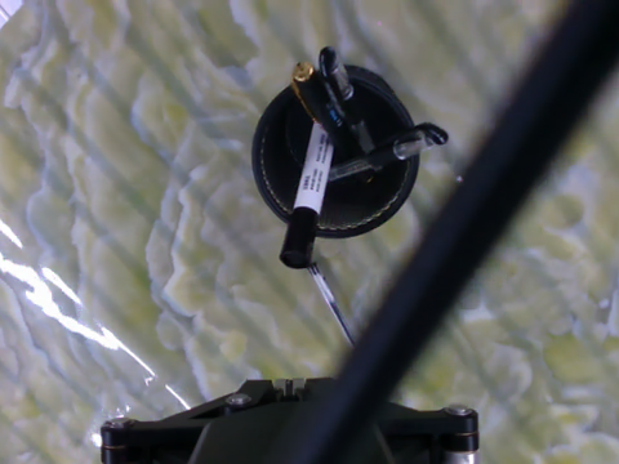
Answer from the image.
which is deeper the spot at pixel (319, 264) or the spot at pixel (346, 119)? the spot at pixel (319, 264)
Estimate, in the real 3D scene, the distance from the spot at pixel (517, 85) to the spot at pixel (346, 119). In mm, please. about 131 mm
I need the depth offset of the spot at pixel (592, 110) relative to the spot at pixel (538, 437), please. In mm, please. about -93 mm
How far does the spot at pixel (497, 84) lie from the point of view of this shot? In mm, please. about 383 mm
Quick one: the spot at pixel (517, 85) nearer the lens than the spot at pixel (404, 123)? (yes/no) no
